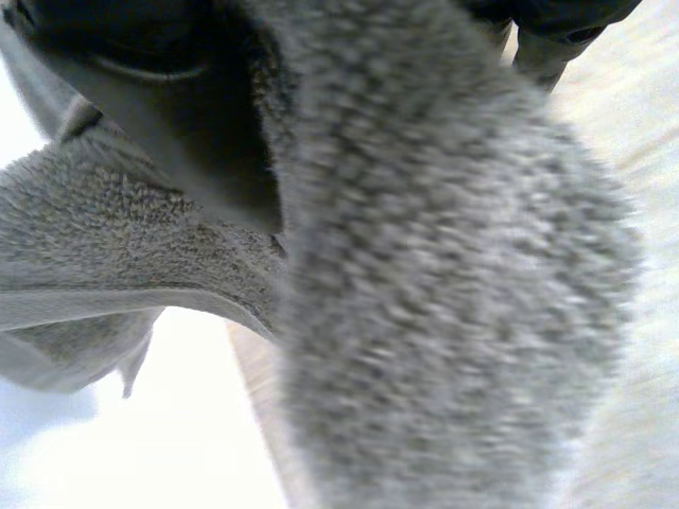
Quick one: pixel (604,57) or pixel (159,378), which is farther out from the camera? Answer in a sentence.

For pixel (159,378) versus pixel (604,57), the deeper object is pixel (604,57).

What is the true 3D distance from pixel (173,348) to pixel (209,411)? Measure in cm. Answer in a sentence.

Pixel (173,348) and pixel (209,411) sit about 10.5 centimetres from each other.

the depth at pixel (634,405)? Measure in cm. Answer in a sentence.

The z-distance from the camera to pixel (634,405) is 51.9 centimetres.

For this image, determine the depth of pixel (173,348). Measure in cm. Answer in a sentence.

Looking through the camera, pixel (173,348) is about 60.2 centimetres away.

What depth would a depth sensor at the camera report for pixel (581,106)? Measure in cm. Answer in a sentence.

The z-distance from the camera to pixel (581,106) is 63.1 centimetres.

Quick one: depth of pixel (209,411)? Measure in cm. Answer in a sentence.

Pixel (209,411) sits 59.6 centimetres from the camera.

How far does pixel (213,431) lie from the point of view of this shot? Measure in cm. Answer in a sentence.

From the lens, pixel (213,431) is about 57.9 centimetres away.

